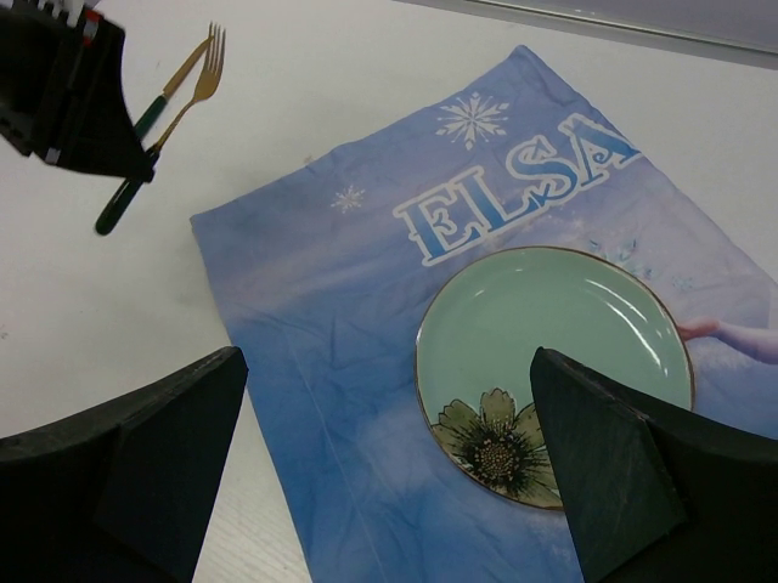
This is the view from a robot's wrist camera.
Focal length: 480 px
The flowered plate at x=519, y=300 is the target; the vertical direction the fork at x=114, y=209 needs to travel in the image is down.
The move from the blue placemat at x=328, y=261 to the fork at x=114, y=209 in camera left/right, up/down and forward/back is 17.1 cm left, 4.0 cm up and 5.1 cm back.
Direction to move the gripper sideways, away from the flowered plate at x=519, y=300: left.
